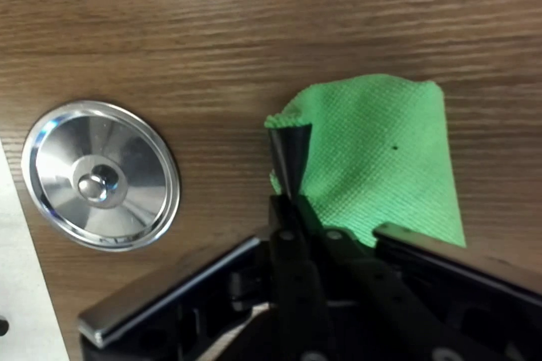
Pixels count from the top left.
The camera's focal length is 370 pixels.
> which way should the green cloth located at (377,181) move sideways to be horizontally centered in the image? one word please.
Left
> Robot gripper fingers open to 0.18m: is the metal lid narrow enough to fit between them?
Yes
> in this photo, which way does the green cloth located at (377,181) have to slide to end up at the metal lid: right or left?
Left
